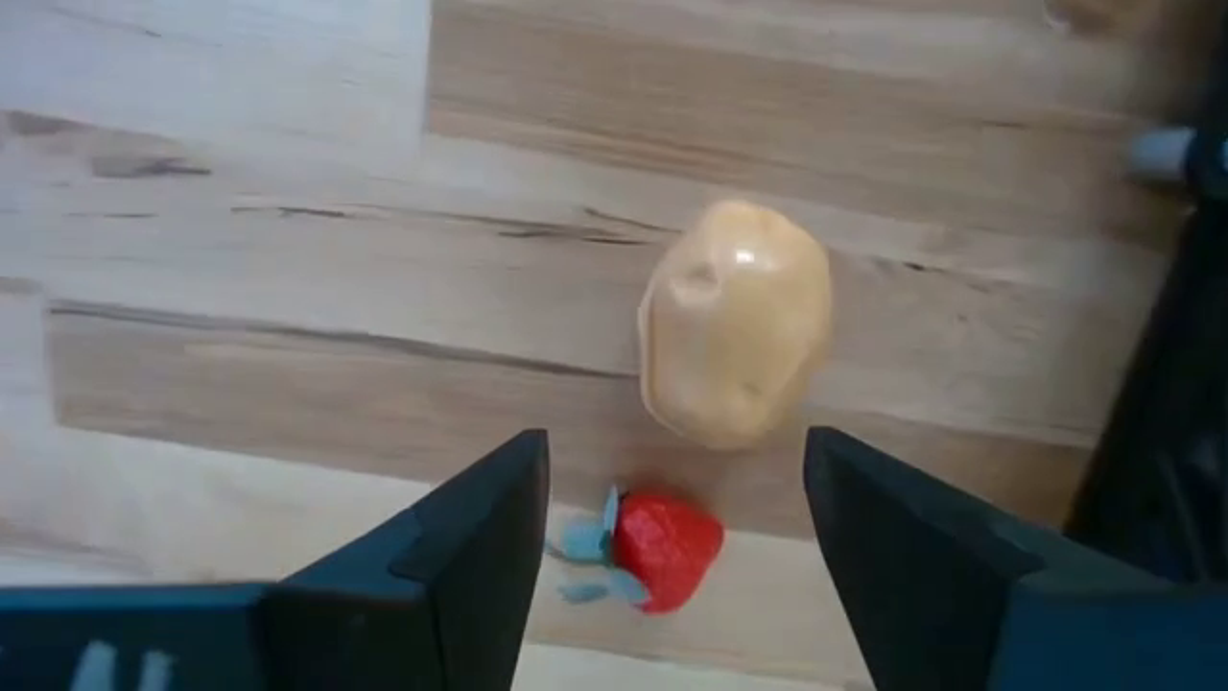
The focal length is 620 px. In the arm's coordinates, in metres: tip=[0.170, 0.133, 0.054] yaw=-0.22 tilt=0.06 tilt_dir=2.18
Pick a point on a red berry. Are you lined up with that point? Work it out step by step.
Red berry: pixel (666, 536)
Going straight down, the gripper lands at: (674, 376)
Gap right in the image ~ -0.001 m
Gap up in the image ~ -0.047 m
Image right, in the arm's axes = (cos(yaw), sin(yaw)) = (cos(-0.22), sin(-0.22)) = (0.976, -0.218)
Image up, in the arm's axes = (-sin(yaw), cos(yaw)) = (0.218, 0.976)
Move = gap right * image right + gap up * image up = -0.001 * (0.976, -0.218) + (-0.047) * (0.218, 0.976) = (-0.011, -0.046) m
Target = tip + move = (0.170, 0.133) + (-0.011, -0.046) = (0.159, 0.087) m
Length of the move = sqrt((-0.011)**2 + (-0.046)**2) = 0.047 m
Lined up (within 0.02 m)? 0.047 >= 0.02, so no
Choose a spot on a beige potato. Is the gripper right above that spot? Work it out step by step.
Beige potato: pixel (735, 308)
Going straight down, the gripper lands at: (674, 376)
Gap right in the image ~ 0.013 m
Gap up in the image ~ 0.016 m
Image right, in the arm's axes = (cos(yaw), sin(yaw)) = (cos(-0.22), sin(-0.22)) = (0.976, -0.218)
Image up, in the arm's axes = (-sin(yaw), cos(yaw)) = (0.218, 0.976)
Move = gap right * image right + gap up * image up = 0.013 * (0.976, -0.218) + 0.016 * (0.218, 0.976) = (0.016, 0.013) m
Target = tip + move = (0.170, 0.133) + (0.016, 0.013) = (0.186, 0.146) m
Length of the move = sqrt(0.016**2 + 0.013**2) = 0.021 m
Lined up (within 0.02 m)? 0.021 >= 0.02, so no
